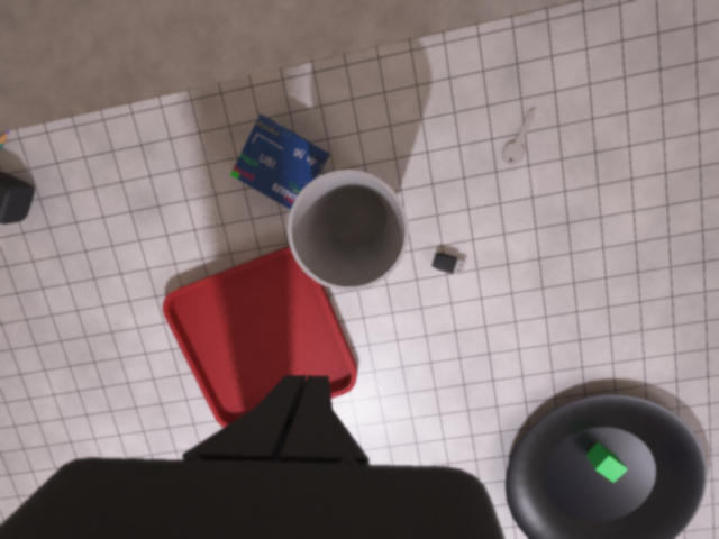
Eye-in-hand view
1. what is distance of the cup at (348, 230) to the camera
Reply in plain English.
The camera is 44.2 cm from the cup at (348, 230).
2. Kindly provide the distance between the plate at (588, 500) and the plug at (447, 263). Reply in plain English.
Around 31.4 cm.
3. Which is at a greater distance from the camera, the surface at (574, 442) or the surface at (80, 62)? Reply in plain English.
The surface at (80, 62) is further away.
